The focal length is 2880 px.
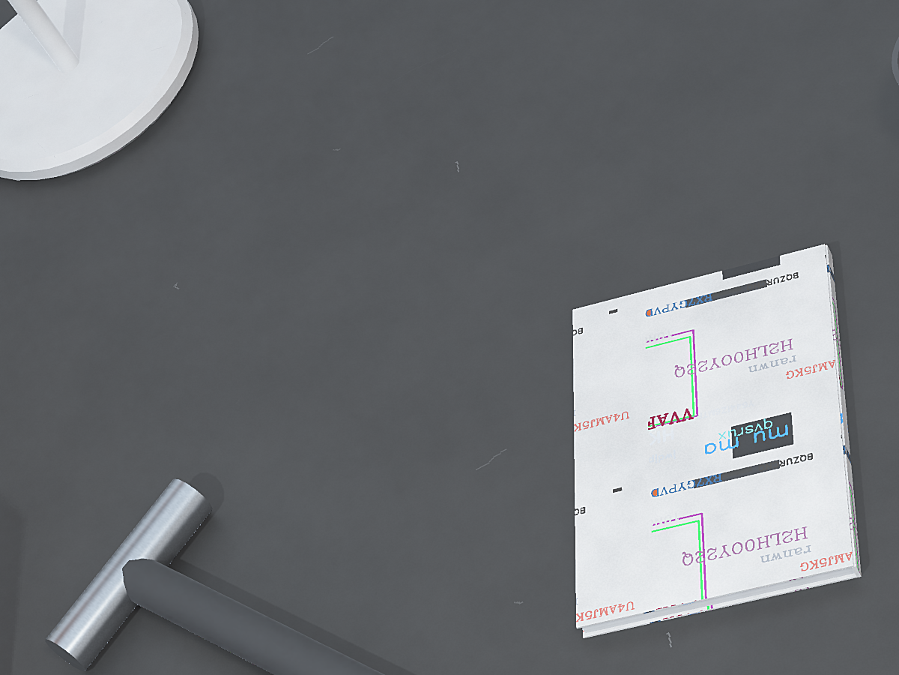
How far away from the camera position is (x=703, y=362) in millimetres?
1464

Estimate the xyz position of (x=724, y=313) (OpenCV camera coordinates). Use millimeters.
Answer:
(141, -12, 1480)

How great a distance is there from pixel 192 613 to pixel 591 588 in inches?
8.50

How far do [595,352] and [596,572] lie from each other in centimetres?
14.0

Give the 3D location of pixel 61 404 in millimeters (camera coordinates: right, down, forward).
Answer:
(-223, 38, 1653)

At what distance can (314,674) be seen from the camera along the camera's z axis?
4.659 ft

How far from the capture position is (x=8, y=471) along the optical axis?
1.636 m

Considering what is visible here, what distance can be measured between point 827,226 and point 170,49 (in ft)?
1.588

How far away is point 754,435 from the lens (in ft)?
4.663

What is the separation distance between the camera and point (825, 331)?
144.5cm

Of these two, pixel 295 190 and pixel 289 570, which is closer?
pixel 289 570

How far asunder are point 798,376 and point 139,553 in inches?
14.19

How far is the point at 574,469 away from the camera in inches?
57.78

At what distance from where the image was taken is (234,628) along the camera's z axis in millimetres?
1458

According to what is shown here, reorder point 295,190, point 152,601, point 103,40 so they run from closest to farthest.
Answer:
point 152,601 → point 295,190 → point 103,40

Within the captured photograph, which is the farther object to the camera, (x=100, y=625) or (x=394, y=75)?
(x=394, y=75)

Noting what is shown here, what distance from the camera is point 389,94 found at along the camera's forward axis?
1.708m
